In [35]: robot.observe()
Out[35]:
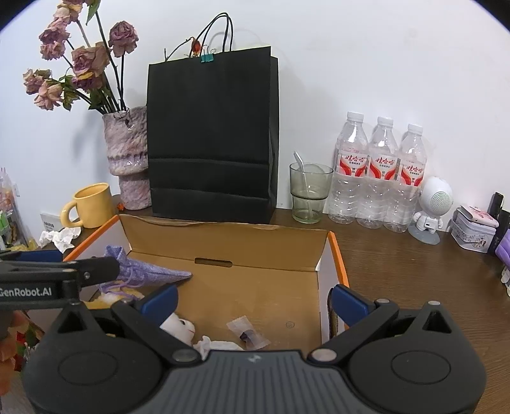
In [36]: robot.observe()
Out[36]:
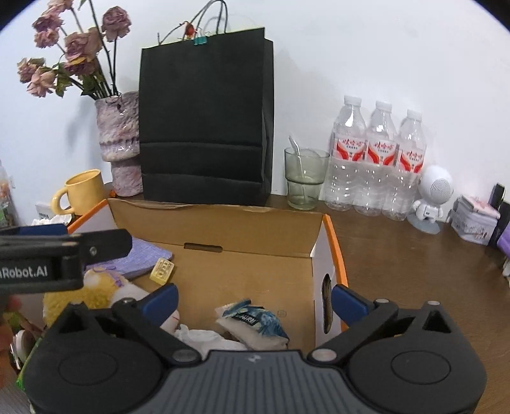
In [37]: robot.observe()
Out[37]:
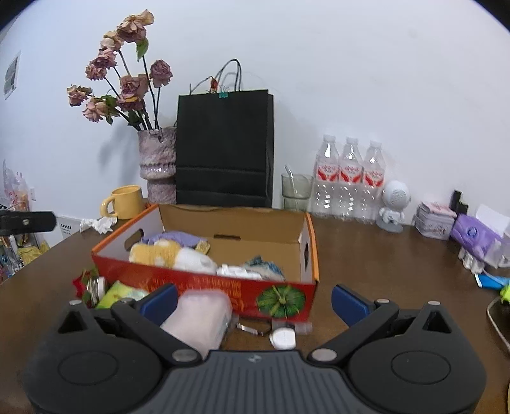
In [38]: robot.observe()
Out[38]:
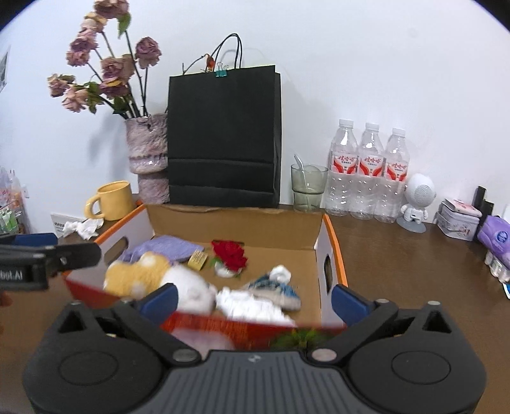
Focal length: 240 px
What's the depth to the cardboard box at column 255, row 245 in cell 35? 328 millimeters
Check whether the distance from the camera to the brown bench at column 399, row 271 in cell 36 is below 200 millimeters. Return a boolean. false
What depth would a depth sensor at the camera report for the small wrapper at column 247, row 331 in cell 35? 251 millimeters
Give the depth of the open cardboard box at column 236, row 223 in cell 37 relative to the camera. 493 millimeters
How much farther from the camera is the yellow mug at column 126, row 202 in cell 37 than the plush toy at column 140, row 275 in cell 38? 337 millimeters
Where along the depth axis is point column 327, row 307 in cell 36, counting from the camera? 208 millimeters
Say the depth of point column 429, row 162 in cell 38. 463 millimeters
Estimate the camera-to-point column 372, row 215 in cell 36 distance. 442 millimeters
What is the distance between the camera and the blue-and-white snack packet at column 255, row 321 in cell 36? 197 millimeters
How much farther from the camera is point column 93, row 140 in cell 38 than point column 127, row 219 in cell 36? 349 millimeters
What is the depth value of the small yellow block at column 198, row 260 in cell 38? 357 millimeters
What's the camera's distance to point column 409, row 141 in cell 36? 351 millimeters
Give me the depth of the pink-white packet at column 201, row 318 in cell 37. 238 millimeters
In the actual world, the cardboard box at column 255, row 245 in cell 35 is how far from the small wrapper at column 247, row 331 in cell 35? 121 millimeters
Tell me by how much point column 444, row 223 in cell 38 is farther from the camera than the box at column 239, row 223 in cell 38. 63 millimeters
